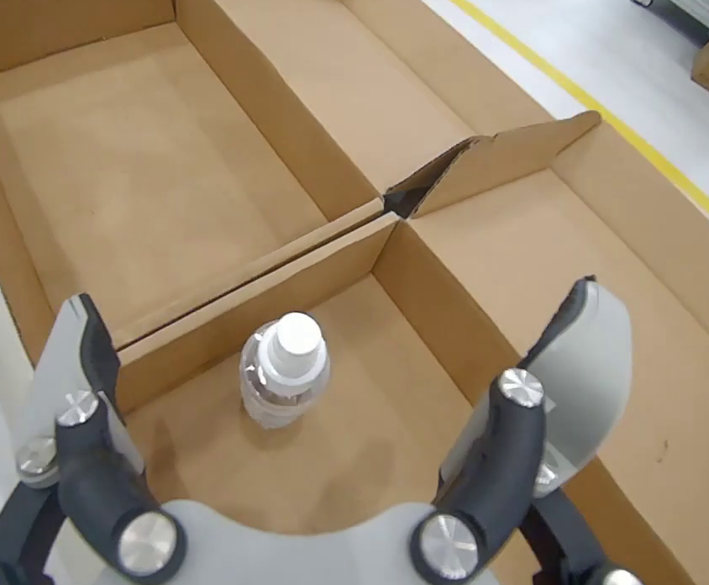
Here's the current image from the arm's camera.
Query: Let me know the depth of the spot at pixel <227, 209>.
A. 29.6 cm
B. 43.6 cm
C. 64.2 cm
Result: A
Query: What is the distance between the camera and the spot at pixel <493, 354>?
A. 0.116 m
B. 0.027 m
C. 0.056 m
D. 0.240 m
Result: D
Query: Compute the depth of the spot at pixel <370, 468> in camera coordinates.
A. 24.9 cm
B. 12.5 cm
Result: A
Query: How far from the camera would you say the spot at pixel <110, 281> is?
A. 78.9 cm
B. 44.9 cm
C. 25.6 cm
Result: C
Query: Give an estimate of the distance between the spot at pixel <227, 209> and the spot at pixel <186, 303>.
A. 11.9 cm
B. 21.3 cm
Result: A
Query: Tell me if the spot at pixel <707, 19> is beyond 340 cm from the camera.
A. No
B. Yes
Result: A
